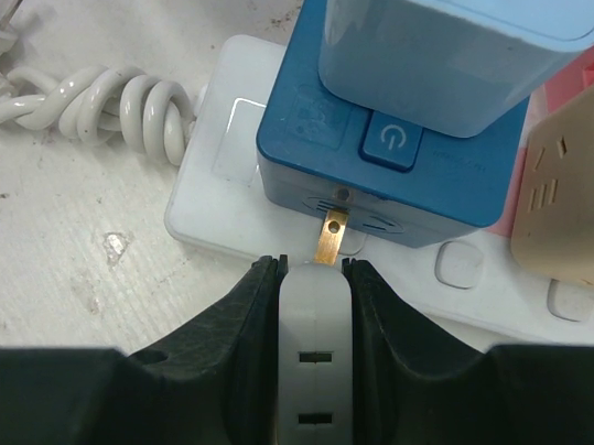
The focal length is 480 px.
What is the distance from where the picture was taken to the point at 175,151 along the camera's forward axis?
0.574ft

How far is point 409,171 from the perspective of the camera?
0.352 ft

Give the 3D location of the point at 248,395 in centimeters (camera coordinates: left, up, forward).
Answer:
(0.8, -2.9, 8.2)

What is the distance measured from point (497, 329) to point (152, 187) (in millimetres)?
141

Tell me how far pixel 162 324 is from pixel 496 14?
164mm

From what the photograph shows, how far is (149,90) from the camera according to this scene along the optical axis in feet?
0.572

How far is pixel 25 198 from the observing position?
7.66 inches

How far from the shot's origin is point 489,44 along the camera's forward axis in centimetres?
7.1

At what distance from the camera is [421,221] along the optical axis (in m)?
0.120

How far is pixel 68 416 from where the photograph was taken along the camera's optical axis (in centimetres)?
3.2

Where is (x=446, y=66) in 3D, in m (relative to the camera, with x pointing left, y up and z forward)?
(-0.026, 0.027, 0.080)

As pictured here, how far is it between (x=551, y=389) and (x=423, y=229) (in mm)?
97

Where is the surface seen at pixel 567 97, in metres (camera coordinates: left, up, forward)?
(-0.103, 0.048, 0.175)

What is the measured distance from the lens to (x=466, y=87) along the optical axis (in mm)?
85

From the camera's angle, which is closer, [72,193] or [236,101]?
[236,101]

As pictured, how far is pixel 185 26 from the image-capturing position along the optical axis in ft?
0.665

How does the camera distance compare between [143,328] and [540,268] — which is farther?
[143,328]

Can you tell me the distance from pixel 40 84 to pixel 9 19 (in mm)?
37

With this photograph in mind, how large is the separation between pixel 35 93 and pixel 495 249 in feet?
0.618

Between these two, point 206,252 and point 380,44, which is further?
point 206,252

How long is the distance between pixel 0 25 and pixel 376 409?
206mm

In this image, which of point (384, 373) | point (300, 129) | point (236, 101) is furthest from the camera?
point (236, 101)

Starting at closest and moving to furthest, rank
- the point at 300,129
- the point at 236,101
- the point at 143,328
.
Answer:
the point at 300,129 → the point at 236,101 → the point at 143,328
